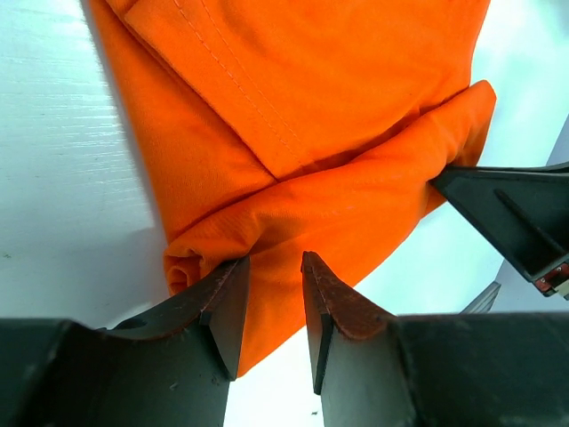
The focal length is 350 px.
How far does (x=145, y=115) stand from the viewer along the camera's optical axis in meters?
0.103

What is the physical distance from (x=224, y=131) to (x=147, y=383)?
0.292ft

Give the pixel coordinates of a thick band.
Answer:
(339,213)

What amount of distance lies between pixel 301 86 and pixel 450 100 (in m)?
0.120

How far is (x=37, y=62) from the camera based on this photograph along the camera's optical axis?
83mm

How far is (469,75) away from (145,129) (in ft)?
0.660

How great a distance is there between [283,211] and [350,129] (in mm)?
55

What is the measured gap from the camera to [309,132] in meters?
0.149

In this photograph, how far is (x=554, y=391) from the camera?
0.099 ft

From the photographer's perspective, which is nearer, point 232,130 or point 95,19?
point 95,19

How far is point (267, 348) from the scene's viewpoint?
0.169 m

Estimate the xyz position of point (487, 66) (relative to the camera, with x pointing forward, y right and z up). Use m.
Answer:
(0.259, 0.151, 0.115)

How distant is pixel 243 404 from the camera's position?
0.700 ft

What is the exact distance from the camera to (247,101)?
0.402 ft

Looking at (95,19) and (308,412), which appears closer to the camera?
(95,19)

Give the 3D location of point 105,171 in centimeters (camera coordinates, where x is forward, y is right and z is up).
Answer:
(10.4, -5.5, 1.4)

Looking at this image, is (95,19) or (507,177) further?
(507,177)

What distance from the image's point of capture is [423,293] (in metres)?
0.377
